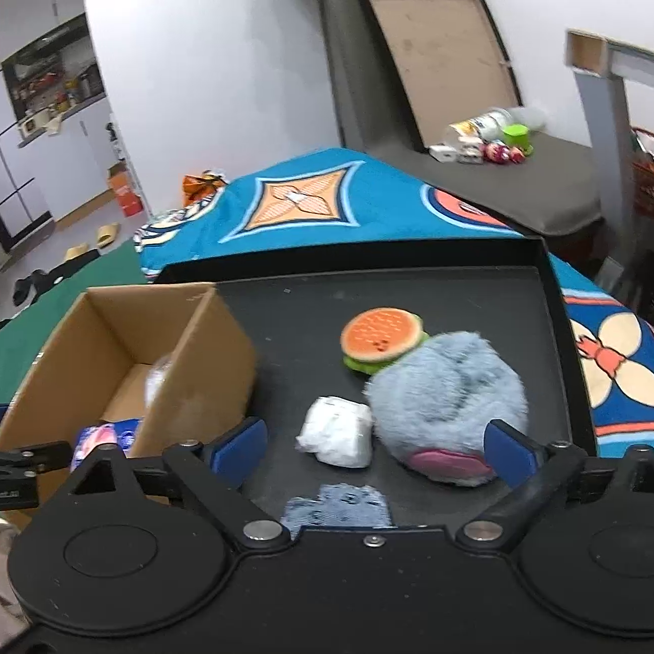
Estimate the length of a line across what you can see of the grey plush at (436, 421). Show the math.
Actual size ~ 7.9 cm
Edges: (396, 459), (504, 361)
Apparent size = sqrt((504 - 396)**2 + (459 - 361)**2) = 146 px
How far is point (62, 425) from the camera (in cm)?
21.4
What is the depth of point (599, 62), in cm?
21.2
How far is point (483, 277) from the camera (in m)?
0.323
